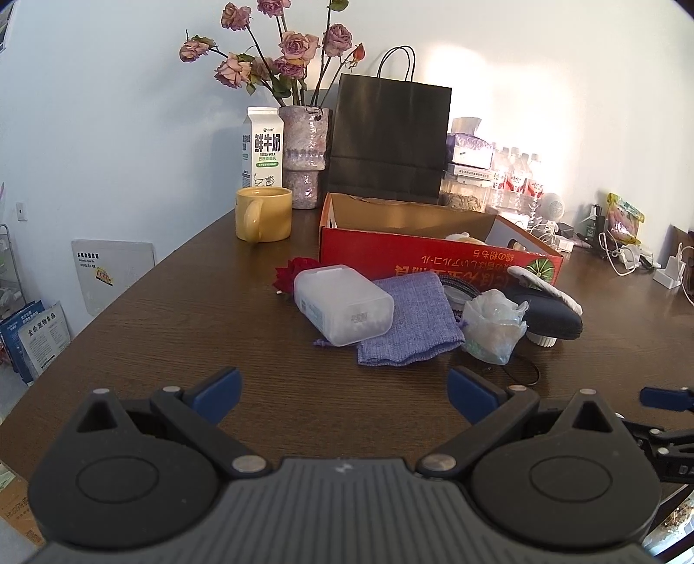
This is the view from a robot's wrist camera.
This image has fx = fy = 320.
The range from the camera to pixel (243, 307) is 33.0cm.
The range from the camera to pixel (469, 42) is 62.2cm.
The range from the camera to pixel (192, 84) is 69.6cm.
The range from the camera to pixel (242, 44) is 64.6cm.
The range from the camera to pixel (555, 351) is 29.8cm.
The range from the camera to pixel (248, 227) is 44.9cm.
